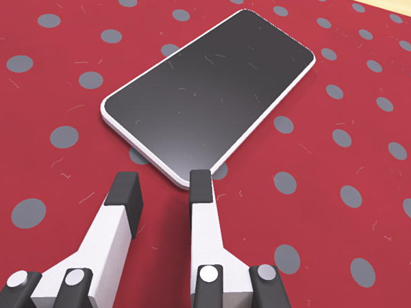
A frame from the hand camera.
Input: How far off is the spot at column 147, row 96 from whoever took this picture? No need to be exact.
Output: 15 centimeters
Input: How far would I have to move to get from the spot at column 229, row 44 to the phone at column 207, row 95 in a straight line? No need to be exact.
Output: 5 centimeters
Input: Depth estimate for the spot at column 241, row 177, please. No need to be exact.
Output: 15 centimeters
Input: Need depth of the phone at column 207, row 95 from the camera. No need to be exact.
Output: 16 centimeters
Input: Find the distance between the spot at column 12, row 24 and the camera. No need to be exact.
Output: 16 centimeters
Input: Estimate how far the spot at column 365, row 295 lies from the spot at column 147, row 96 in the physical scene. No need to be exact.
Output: 15 centimeters
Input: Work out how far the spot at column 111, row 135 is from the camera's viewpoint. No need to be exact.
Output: 14 centimeters
